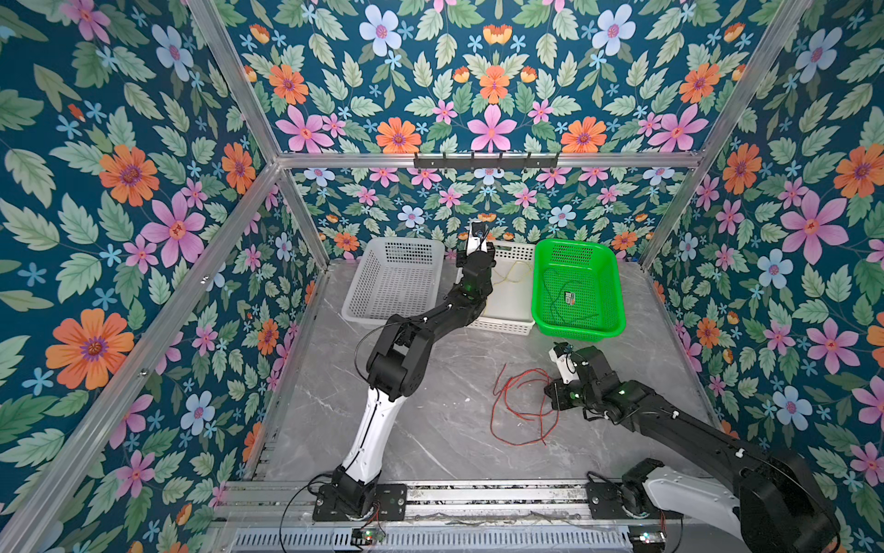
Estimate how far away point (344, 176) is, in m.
0.995
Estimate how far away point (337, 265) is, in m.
1.230
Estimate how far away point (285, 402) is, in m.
0.915
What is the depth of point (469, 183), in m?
1.024
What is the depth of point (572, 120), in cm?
87.4
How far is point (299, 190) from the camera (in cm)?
103.4
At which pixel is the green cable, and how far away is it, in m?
(553, 303), 1.094 m
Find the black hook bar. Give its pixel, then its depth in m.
(500, 162), 0.932 m
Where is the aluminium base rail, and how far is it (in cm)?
(237, 503), 76.7 cm
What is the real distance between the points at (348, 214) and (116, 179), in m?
0.593
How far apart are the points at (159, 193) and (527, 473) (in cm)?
95.0
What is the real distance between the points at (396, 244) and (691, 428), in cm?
94.7
